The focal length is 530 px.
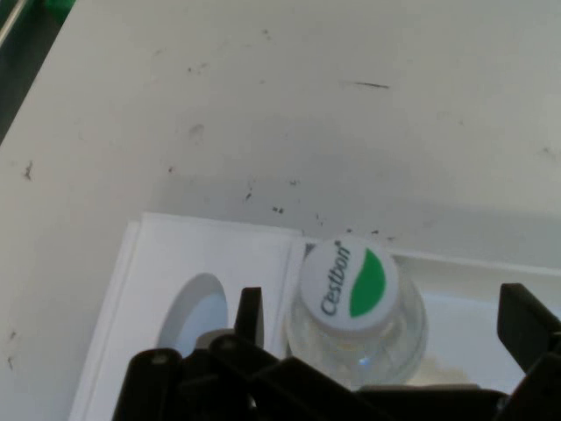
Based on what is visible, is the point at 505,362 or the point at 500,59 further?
the point at 500,59

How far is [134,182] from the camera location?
0.429 meters

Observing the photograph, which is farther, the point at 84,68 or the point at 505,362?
the point at 84,68

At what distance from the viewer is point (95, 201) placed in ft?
1.407

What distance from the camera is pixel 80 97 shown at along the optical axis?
18.75 inches

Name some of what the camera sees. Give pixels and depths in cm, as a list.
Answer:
- white cap [347, 281]: 16.5 cm

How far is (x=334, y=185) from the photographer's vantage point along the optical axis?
1.294ft

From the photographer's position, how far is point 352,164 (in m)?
0.398

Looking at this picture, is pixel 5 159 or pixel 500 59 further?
pixel 5 159

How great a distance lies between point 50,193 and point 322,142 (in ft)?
0.745

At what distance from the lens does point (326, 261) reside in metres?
0.169

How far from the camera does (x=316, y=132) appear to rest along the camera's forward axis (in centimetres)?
41.6

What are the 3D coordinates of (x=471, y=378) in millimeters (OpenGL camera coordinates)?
(115, -102, -324)

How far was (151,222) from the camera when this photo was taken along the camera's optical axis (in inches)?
12.60

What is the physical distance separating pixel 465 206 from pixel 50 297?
1.018 ft

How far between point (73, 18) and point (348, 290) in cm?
46.9

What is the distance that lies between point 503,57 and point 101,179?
1.089 ft

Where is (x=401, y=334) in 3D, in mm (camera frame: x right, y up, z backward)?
(46, -48, -205)
